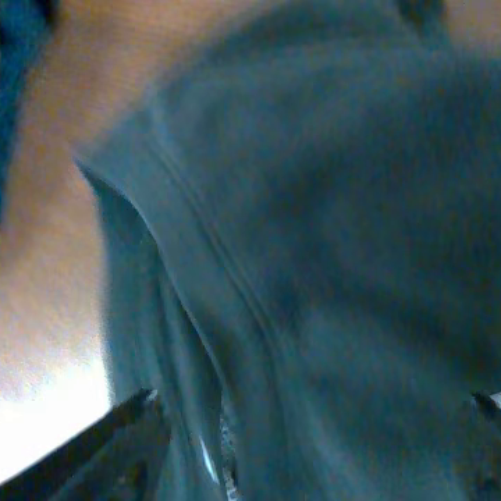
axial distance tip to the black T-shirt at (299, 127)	0.068 m
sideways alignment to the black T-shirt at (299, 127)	left 0.003 m
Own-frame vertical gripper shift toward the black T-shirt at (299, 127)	up
